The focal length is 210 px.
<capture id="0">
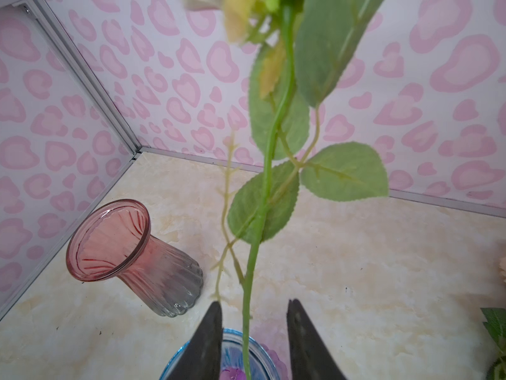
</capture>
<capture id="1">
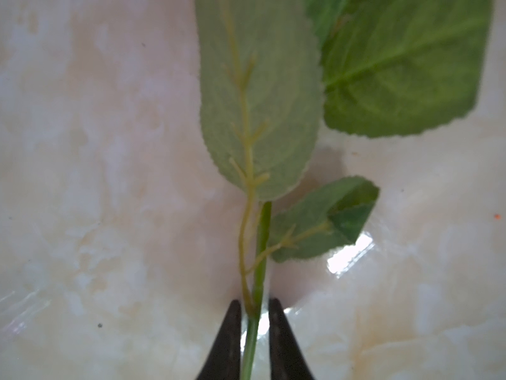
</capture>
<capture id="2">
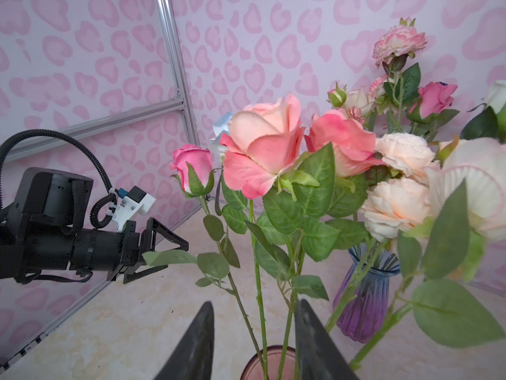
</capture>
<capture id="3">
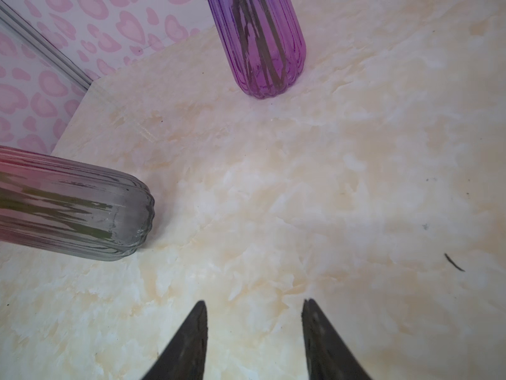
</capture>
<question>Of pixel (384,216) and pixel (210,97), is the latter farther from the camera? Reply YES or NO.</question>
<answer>YES</answer>
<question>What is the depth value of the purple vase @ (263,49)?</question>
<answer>~24.9cm</answer>
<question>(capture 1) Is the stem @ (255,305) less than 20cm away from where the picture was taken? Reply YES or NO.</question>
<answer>YES</answer>
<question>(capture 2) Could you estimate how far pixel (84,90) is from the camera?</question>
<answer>~55.7cm</answer>
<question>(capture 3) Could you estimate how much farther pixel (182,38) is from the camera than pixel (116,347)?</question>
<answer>~31.7cm</answer>
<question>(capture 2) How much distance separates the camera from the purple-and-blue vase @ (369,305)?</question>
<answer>~40.2cm</answer>
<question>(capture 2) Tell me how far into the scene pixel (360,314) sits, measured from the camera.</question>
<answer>~41.7cm</answer>
